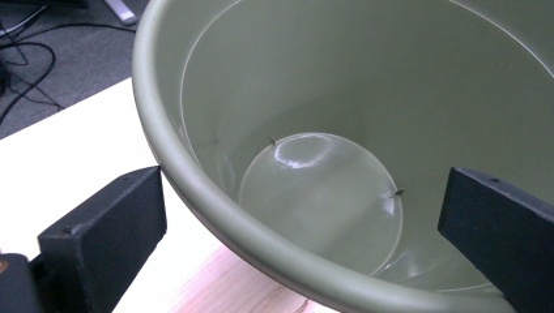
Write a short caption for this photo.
Empty green bucket on a table
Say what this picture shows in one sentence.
A gripper with two black fingers is positioned over an empty olive-green bucket on a light tabletop, with cables on a grey floor in the background.
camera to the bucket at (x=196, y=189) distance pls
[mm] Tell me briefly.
79 mm from the camera.
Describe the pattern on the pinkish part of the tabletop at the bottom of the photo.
wood grain
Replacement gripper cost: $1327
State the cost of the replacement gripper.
$1327
